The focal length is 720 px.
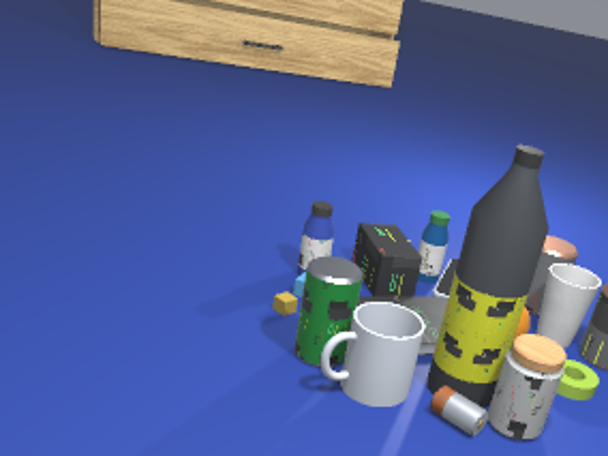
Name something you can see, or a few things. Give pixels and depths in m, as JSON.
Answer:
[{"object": "cup", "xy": [566, 302], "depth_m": 0.959}, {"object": "box", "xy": [386, 260], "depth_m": 1.033}, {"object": "bottle", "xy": [315, 234], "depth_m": 1.050}, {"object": "mug", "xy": [375, 356], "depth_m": 0.786}]

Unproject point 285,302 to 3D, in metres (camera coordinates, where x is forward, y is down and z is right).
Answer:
(0.964, 0.100, -0.023)

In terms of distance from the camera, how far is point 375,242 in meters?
1.068

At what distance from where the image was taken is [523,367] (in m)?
0.751

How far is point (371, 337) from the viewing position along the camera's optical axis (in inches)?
30.74

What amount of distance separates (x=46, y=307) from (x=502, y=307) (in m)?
0.539

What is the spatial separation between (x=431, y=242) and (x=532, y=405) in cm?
39.2

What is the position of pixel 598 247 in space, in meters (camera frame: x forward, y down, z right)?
(1.400, 0.034, 0.598)

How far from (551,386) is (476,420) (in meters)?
0.092

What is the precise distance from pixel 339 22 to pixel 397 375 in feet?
5.570

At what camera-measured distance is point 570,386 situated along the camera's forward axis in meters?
0.868

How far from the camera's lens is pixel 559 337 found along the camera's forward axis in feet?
3.231

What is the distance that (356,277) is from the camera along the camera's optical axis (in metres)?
0.836

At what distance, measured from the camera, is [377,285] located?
1.048 m

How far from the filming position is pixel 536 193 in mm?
742
